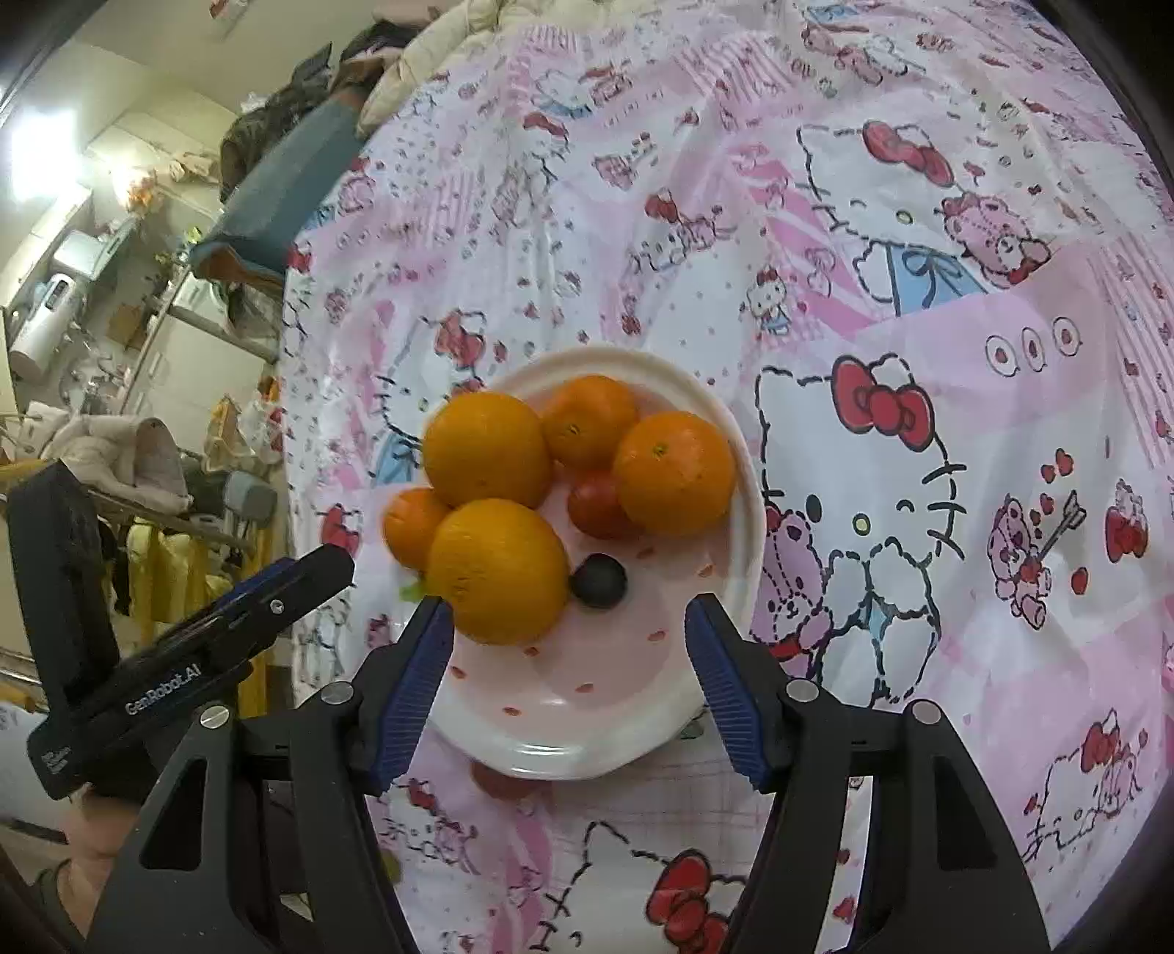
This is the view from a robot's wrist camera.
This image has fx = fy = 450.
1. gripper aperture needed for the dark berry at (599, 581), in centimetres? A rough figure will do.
2cm.
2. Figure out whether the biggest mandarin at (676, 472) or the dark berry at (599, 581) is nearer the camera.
The biggest mandarin.
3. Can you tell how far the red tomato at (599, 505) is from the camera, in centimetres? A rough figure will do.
18cm.
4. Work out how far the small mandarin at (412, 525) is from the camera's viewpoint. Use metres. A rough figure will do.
0.21m.
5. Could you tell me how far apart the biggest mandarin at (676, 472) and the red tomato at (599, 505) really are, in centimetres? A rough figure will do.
5cm.
